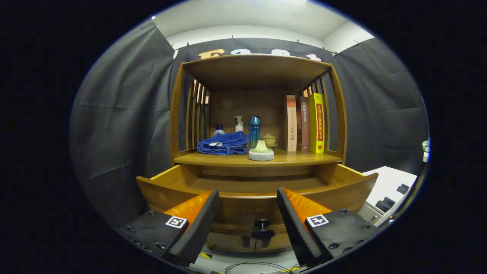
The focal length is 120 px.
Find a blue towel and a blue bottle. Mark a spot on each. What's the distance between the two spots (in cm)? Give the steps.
Blue towel: pixel (232, 141), depth ≈ 48.1 cm
Blue bottle: pixel (254, 118), depth ≈ 63.9 cm
Gap across the image ≈ 16.7 cm
Depth gap = 63.9 - 48.1 = 15.8 cm
Straight-line distance = sqrt(gap across the image^2 + depth gap^2) = sqrt(16.7^2 + 15.8^2) = 23.0 cm
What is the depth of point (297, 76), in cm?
46.5
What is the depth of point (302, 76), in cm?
45.6
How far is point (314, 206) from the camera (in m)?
0.09
